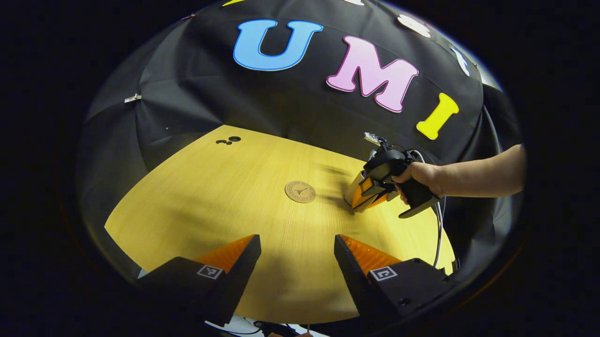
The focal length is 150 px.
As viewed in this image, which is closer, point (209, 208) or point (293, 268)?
point (293, 268)

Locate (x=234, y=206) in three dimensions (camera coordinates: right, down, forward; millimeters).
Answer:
(-146, 87, 308)

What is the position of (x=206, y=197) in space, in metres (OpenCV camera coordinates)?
(-0.217, 0.067, 0.300)

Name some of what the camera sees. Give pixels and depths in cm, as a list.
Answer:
- coaster [300,191]: 41.7 cm

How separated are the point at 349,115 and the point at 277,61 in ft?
1.251

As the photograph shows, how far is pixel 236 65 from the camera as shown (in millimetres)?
399

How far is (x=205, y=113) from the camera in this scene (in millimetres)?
543

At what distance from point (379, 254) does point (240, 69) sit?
689 mm

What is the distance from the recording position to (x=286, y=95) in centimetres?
51.9

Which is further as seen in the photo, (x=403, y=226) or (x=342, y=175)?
(x=342, y=175)

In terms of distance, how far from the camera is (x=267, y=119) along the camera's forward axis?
61.0 cm

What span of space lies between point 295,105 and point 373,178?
0.447 m

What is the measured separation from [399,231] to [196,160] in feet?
2.269

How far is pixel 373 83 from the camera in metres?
0.435

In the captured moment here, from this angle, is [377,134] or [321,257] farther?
[377,134]

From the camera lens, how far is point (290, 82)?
0.474 m

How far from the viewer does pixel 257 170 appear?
444 mm

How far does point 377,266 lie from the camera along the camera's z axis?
0.261 feet
